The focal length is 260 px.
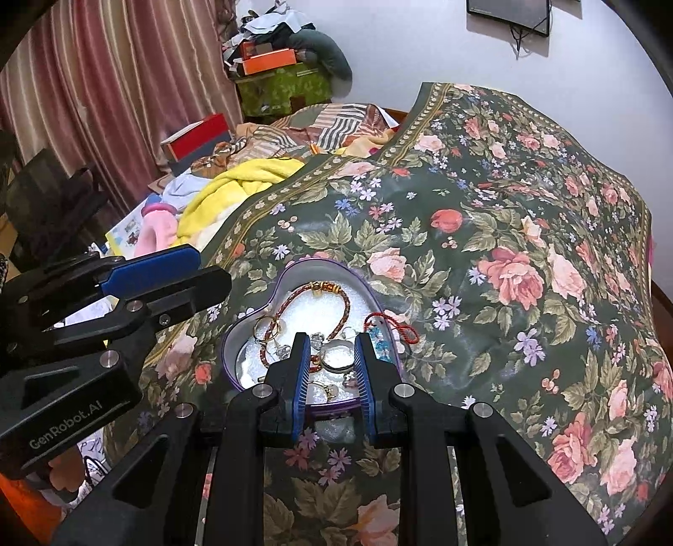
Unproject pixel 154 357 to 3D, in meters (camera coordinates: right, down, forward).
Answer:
(-0.176, 0.081, 0.212)

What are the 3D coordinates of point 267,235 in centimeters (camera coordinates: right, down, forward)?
(-5.5, -3.9, 23.3)

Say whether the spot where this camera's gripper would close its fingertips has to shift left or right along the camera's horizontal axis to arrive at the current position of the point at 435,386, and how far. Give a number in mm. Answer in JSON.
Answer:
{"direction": "right", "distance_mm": 70}

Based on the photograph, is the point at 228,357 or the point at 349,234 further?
the point at 349,234

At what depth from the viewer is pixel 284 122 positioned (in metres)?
0.907

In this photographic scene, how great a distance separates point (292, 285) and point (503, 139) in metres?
0.570

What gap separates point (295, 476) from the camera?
11.6 cm

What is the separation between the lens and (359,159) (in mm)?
312

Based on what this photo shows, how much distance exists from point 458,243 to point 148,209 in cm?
61.0

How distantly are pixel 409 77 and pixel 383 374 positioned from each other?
5.142ft

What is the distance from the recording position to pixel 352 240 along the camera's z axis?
0.229 m

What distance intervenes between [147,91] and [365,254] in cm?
167.8

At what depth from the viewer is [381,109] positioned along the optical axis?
2.527 feet

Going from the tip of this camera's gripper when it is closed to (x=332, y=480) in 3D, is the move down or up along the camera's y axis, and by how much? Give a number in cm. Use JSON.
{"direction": "down", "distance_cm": 8.0}

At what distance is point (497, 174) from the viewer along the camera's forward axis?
0.386m

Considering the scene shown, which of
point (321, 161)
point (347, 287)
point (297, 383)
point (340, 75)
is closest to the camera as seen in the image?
point (297, 383)

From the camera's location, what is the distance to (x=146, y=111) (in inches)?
39.44

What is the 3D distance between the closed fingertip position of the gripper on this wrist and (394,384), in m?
0.050

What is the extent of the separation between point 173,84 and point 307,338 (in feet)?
5.778

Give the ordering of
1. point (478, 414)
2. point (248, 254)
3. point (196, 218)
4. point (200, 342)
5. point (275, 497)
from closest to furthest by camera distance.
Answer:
point (478, 414) → point (275, 497) → point (200, 342) → point (248, 254) → point (196, 218)

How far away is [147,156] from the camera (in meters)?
1.142

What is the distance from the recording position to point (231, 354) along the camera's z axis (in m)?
0.143

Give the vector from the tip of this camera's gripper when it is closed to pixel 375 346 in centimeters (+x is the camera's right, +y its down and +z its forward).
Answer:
(2.6, 0.3, 1.4)

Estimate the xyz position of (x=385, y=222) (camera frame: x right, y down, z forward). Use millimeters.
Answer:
(54, -51, 232)

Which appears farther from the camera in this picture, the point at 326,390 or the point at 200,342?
the point at 200,342

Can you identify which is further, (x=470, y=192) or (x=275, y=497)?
(x=470, y=192)

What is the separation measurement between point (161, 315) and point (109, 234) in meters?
0.855
